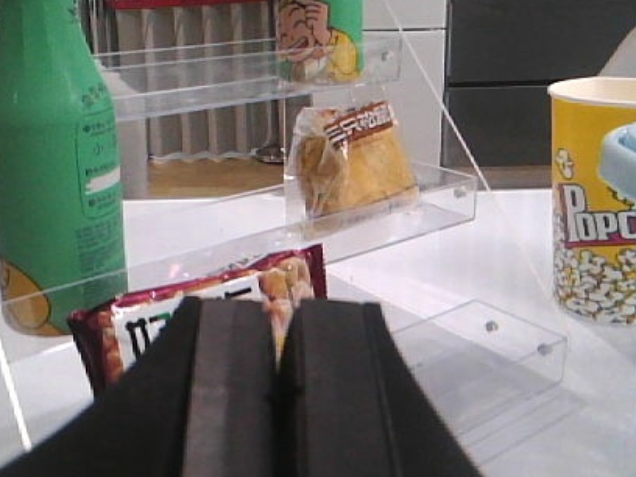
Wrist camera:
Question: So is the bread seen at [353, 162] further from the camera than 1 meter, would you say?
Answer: no

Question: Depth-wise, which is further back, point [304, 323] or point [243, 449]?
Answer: point [304, 323]

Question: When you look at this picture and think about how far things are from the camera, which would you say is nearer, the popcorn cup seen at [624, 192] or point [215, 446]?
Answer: point [215, 446]

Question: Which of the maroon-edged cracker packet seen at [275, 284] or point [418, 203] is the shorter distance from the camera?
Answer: the maroon-edged cracker packet seen at [275, 284]

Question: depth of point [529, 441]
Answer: 0.478 meters

